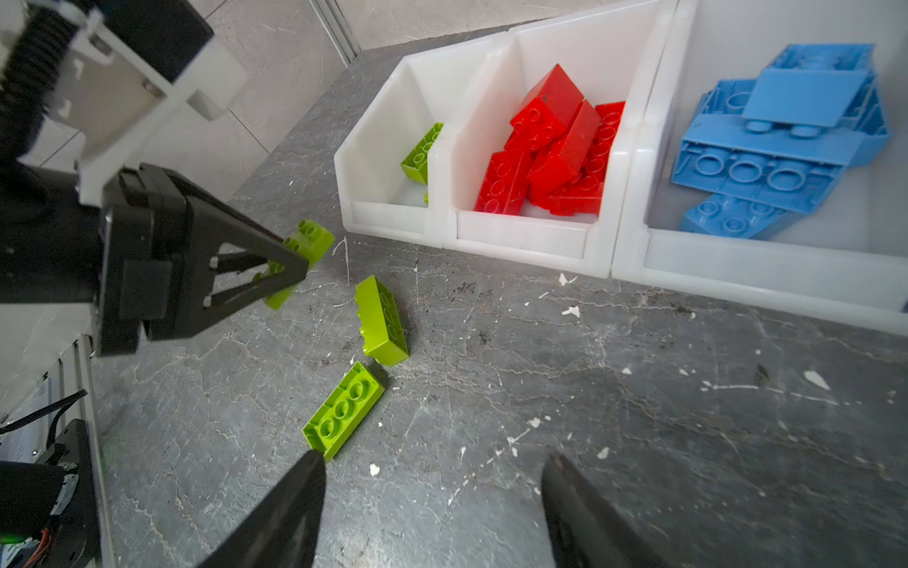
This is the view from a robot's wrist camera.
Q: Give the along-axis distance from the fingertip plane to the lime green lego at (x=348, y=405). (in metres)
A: about 0.112 metres
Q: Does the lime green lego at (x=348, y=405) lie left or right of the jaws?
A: left
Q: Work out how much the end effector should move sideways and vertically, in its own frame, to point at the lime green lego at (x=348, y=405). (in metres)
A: left by 0.062 metres, down by 0.095 metres
